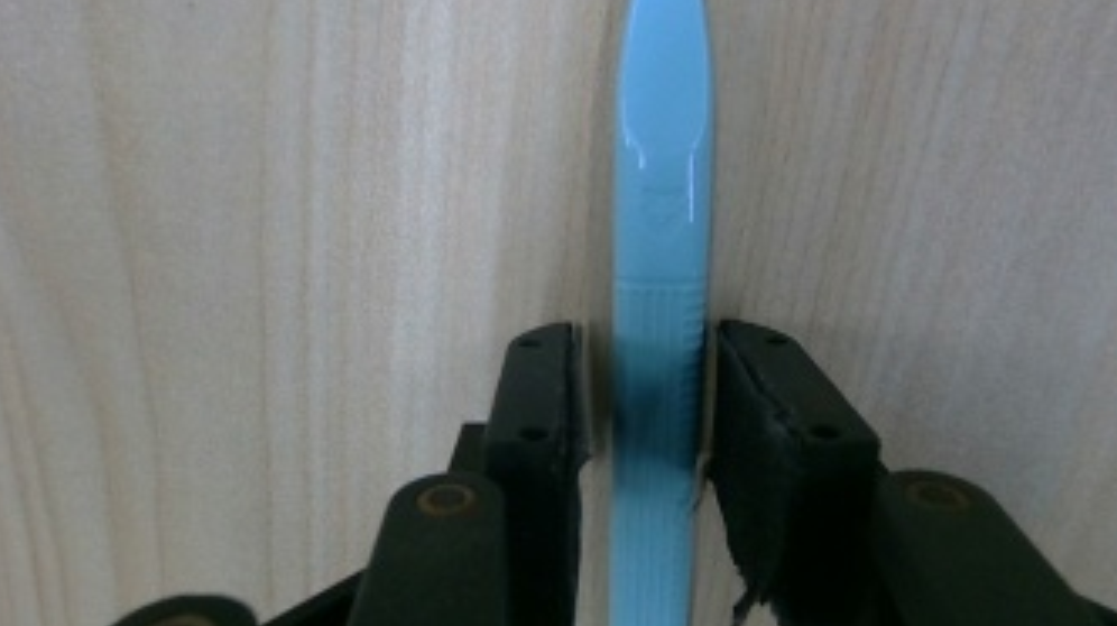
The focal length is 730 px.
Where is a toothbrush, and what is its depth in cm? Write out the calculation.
Pixel: (664, 68)
Endpoints: (615, 328), (702, 330)
Apparent span = √((702 − 615)² + (330 − 328)²) = 87 px
Actual span ≈ 1.2 cm
Distance = focal length × actual span ÷ apparent span = 730 × 1.2 ÷ 87 = 10.1 cm
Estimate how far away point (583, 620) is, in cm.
12.6
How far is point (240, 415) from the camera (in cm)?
11.6
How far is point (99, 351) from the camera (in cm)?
11.3
